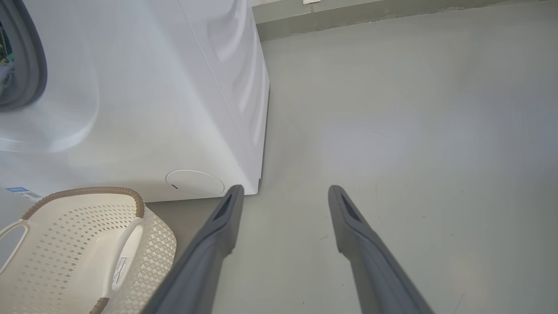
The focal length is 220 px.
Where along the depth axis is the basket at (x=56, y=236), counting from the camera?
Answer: 417 millimeters
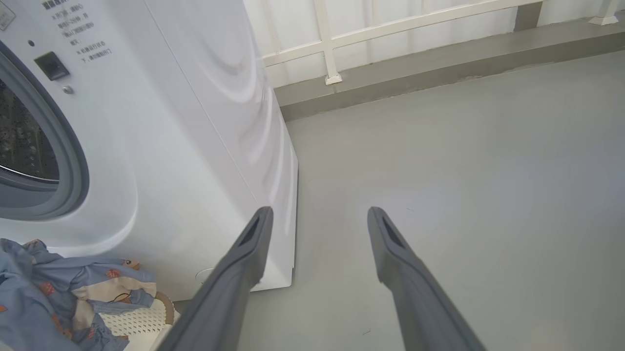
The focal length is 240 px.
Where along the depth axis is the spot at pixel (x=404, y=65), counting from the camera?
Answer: 947 millimeters
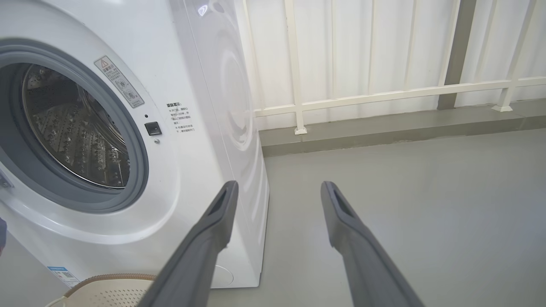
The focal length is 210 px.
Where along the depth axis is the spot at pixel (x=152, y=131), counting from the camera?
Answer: 344 millimeters
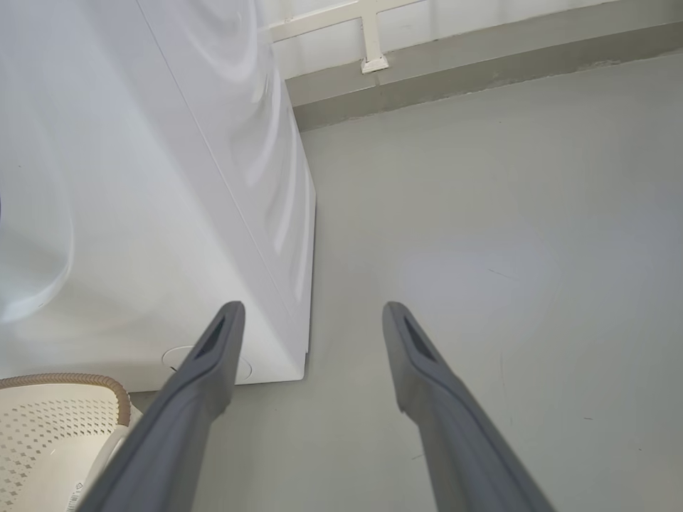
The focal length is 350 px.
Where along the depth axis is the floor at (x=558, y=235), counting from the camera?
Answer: 529 millimeters
